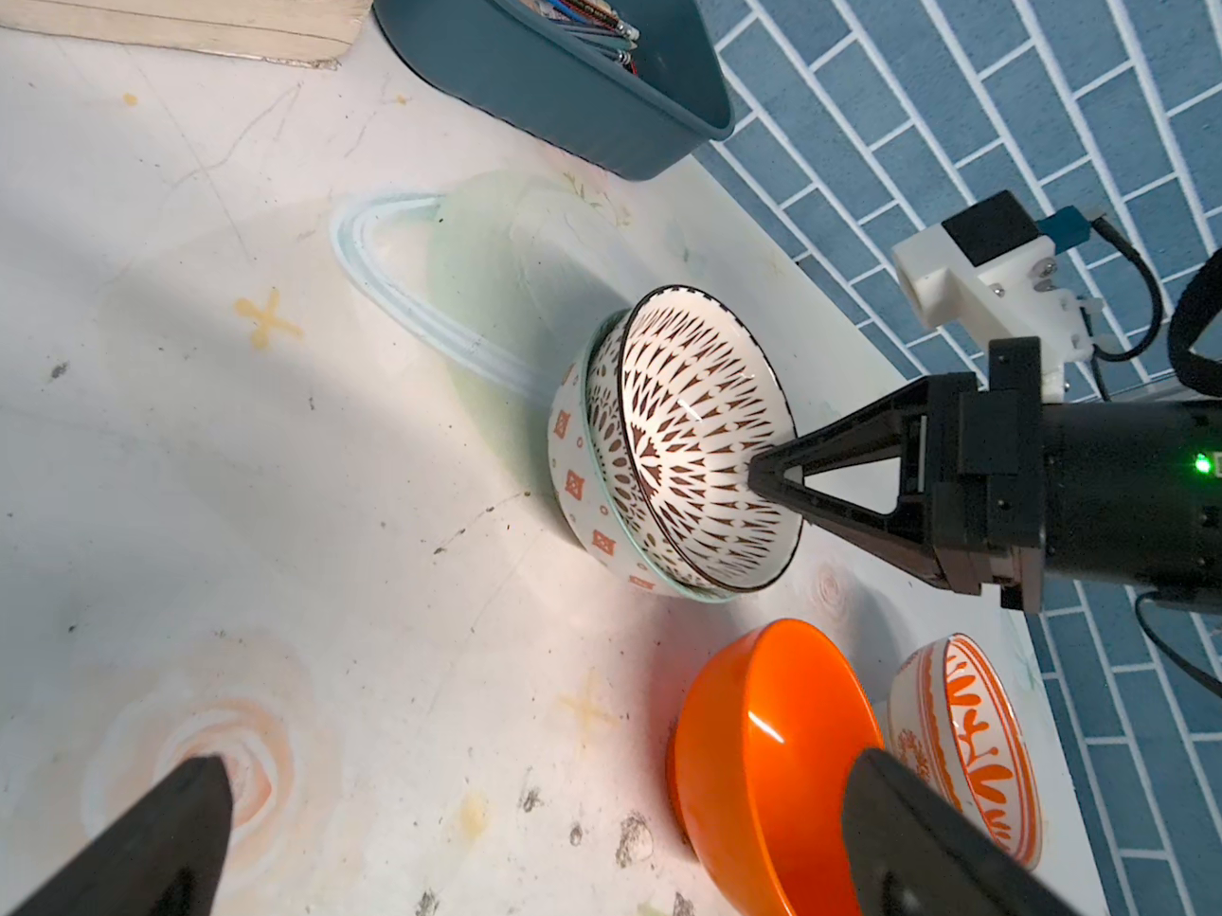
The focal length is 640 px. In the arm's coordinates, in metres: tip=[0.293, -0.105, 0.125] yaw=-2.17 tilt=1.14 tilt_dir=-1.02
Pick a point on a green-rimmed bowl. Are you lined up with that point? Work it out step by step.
Green-rimmed bowl: at (573, 488)
Spot straight below the gripper: (244, 772)
Gap right in the picture ~ 0.088 m
Gap up in the picture ~ 0.088 m
Picture right, in the arm's axes = (cos(yaw), sin(yaw)) = (cos(-2.17), sin(-2.17)) = (-0.564, -0.826)
Picture up, in the arm's axes = (-sin(yaw), cos(yaw)) = (0.826, -0.564)
Move = gap right * picture right + gap up * picture up = 0.088 * (-0.564, -0.826) + 0.088 * (0.826, -0.564) = (0.023, -0.122) m
New position = tip + move = (0.293, -0.105) + (0.023, -0.122) = (0.316, -0.227) m
Length of the move = sqrt(0.023**2 + (-0.122)**2) = 0.124 m
Lined up (within 0.02 m)? 0.124 >= 0.02, so no
